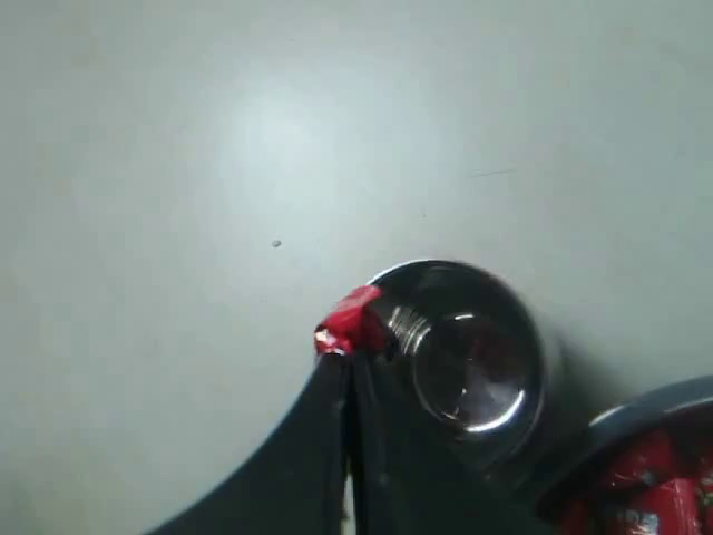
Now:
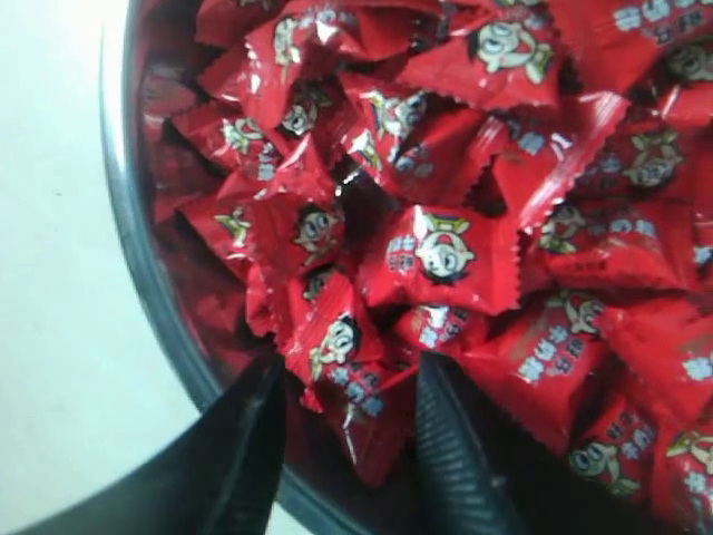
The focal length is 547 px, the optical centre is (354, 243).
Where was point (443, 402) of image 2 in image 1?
on the gripper
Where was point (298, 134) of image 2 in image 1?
out of view
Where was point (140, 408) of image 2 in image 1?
out of view
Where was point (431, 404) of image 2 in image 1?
on the gripper
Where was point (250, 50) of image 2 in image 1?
out of view
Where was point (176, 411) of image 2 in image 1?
out of view
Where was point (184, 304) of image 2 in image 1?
out of view
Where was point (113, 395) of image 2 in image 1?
out of view
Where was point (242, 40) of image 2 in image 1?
out of view
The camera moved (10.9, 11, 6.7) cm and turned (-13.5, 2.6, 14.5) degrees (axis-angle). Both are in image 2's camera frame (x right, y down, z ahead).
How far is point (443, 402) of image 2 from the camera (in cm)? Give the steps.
Same point in image 1: it moves with the camera, so can't triangulate
Depth ≈ 9.3 cm
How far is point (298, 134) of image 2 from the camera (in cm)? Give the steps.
Same point in image 1: out of view, so can't triangulate
Depth ≈ 14.4 cm
